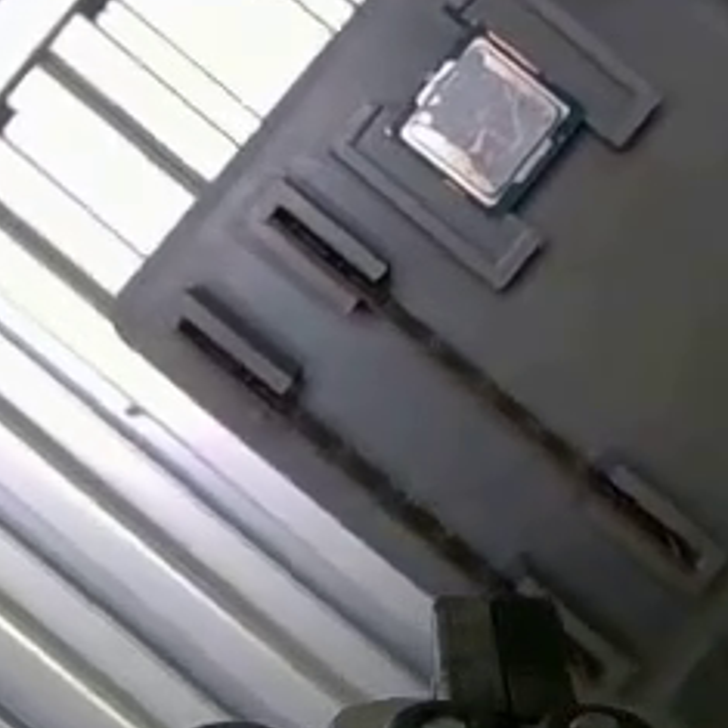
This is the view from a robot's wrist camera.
width of the square silver CPU chip seen at (484,122)	3.6 centimeters
